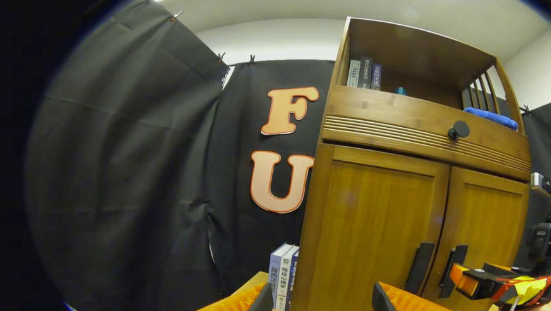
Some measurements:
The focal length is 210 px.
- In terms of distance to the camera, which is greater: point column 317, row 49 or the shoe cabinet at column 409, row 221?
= point column 317, row 49
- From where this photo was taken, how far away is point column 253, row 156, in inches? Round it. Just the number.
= 42
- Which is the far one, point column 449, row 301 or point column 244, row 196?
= point column 244, row 196
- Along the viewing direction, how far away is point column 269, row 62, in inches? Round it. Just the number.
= 47
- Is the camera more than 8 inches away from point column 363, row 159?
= yes
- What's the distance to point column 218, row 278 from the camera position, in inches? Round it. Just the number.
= 38
